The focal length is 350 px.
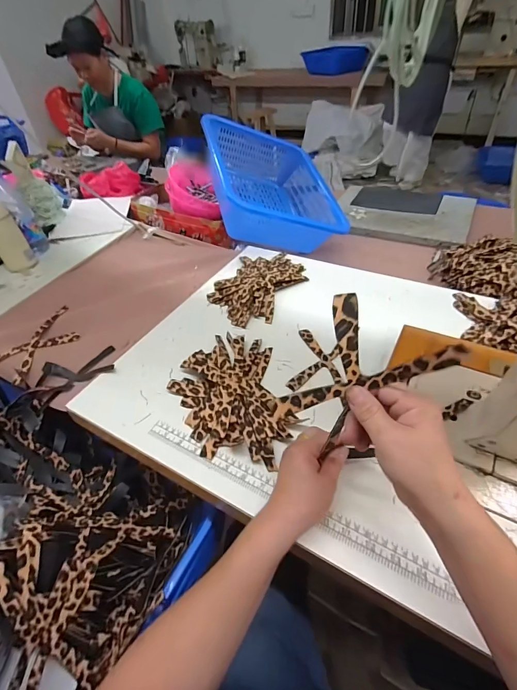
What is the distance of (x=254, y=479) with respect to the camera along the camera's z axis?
424mm

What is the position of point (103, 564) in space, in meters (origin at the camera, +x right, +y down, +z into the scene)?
(-0.220, 0.312, 0.500)

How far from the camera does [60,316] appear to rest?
2.266 feet

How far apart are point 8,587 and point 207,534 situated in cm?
22.7

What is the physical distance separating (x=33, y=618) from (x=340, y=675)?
0.77 metres

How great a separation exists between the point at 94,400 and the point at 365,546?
1.352 ft

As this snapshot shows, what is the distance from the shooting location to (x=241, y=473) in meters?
0.43

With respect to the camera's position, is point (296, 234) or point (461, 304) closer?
point (461, 304)

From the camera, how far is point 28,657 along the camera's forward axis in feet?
1.28

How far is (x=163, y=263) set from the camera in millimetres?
811

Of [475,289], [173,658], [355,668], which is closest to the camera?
[173,658]

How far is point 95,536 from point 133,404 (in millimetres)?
209

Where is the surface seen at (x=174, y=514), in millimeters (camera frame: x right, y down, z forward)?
(-141, 283, 589)

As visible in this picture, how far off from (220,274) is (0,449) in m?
0.52

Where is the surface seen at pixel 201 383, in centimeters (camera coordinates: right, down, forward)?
(-8.7, 5.9, 53.4)

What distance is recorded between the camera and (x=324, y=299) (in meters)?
0.67

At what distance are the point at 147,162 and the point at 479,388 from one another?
135.7 centimetres

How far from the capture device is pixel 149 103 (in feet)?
5.16

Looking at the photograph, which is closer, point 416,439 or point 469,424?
point 416,439

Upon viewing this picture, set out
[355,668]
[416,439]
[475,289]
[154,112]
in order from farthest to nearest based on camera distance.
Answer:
[154,112] → [355,668] → [475,289] → [416,439]

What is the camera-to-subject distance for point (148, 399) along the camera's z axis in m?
0.52

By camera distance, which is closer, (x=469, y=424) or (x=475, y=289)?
(x=469, y=424)

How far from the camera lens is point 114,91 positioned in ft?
5.10
